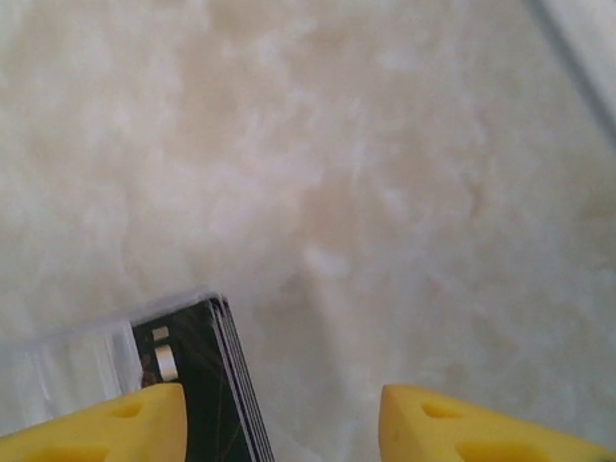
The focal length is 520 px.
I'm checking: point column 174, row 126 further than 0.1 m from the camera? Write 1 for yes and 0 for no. 1
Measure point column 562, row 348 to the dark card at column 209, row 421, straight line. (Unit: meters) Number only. 0.224
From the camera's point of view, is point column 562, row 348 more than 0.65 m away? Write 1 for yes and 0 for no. 0
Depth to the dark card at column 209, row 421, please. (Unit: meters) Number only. 0.193
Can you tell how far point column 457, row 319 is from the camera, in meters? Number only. 0.301
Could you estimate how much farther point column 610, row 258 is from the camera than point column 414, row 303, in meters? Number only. 0.049
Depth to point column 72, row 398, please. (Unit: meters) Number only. 0.234
